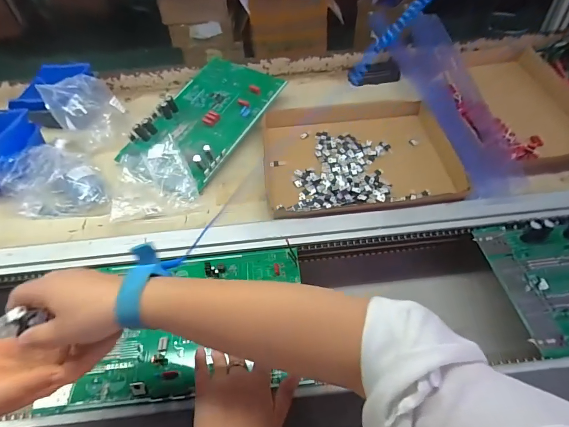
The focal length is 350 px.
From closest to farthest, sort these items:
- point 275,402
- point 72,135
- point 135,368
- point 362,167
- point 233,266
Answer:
point 275,402 → point 135,368 → point 233,266 → point 362,167 → point 72,135

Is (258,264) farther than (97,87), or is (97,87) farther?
(97,87)

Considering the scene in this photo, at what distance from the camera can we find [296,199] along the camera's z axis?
569 millimetres

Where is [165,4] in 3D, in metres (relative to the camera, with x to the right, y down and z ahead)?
(-0.837, -1.476, 2.460)

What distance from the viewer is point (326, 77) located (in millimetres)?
785

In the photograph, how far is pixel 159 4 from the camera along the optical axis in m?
2.45

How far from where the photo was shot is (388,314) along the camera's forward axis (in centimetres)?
26.0

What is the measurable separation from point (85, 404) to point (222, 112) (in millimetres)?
501

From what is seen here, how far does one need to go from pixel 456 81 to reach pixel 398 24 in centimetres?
48.7

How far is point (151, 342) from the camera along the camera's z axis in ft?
1.38

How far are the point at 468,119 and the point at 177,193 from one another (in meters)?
0.54

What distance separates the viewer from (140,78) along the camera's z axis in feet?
2.55

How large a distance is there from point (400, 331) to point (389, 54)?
70.5 centimetres

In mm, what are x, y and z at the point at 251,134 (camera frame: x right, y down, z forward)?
(-60, -145, 641)

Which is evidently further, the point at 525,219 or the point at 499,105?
the point at 499,105

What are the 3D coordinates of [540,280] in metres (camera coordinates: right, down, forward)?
(0.326, 0.085, 0.444)

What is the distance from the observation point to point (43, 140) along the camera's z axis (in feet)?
2.12

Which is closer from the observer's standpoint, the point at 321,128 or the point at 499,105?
the point at 321,128

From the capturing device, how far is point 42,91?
2.021 ft

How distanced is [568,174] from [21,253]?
88.9 centimetres

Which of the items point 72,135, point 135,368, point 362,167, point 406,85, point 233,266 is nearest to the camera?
point 135,368

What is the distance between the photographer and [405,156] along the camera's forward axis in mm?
631

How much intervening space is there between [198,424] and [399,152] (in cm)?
52.8
